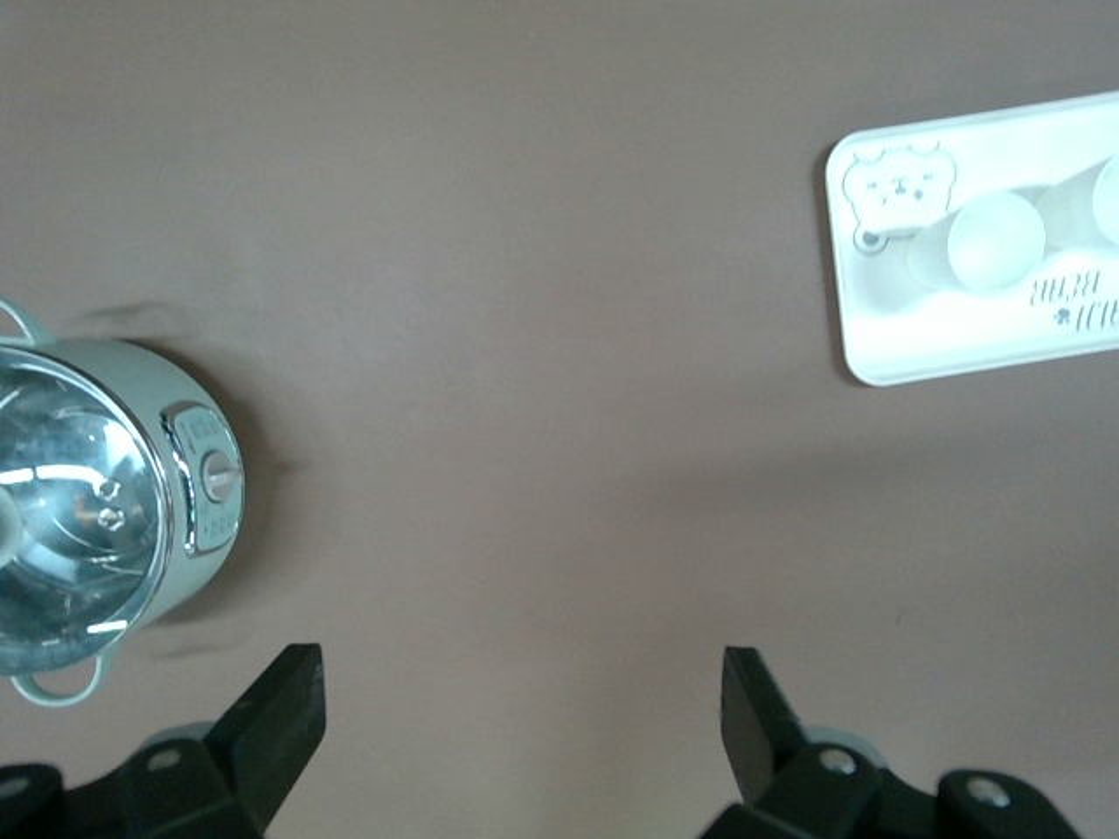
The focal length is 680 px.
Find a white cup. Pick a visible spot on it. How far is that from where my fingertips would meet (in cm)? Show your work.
Where the fingertips would meet: at (522, 683), depth ≈ 16.4 cm
White cup: at (981, 249), depth ≈ 52.4 cm
Ahead = object depth − fingertip depth = 52.4 − 16.4 = 36.0 cm
Right of the fingertips ≈ 33.5 cm
Down from the fingertips ≈ -20.1 cm
Straight-line distance = √(ahead² + right² + down²) = √(36.0² + 33.5² + (-20.1)²) = 53.1 cm
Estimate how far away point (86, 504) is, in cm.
54.9
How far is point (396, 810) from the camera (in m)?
0.66
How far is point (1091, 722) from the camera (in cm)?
66.2
